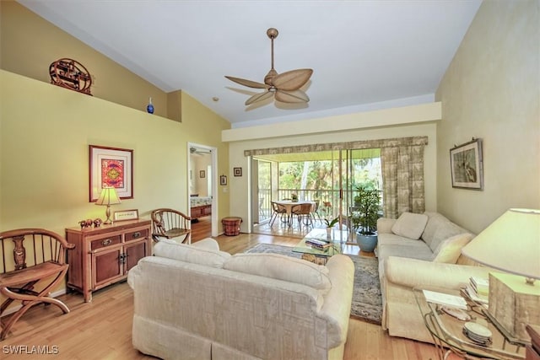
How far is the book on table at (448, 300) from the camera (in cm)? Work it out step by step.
Endpoints: (423, 296), (467, 304)
Physical size ≈ 28.7 cm
Size in the image = √((467 − 423)² + (304 − 296)²) = 45 px
Focal length ≈ 220 px
Depth = focal length × physical size ÷ size in the image = 220 × 28.7 ÷ 45 = 140.3 cm
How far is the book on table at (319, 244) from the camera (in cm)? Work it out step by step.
Endpoints: (305, 241), (330, 245)
Physical size ≈ 35.3 cm
Size in the image = √((330 − 305)² + (245 − 241)²) = 25 px
Depth = focal length × physical size ÷ size in the image = 220 × 35.3 ÷ 25 = 310.6 cm
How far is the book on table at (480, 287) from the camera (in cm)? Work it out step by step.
Endpoints: (469, 283), (488, 283)
Physical size ≈ 12.4 cm
Size in the image = 488 − 469 = 19 px
Depth = focal length × physical size ÷ size in the image = 220 × 12.4 ÷ 19 = 143.6 cm
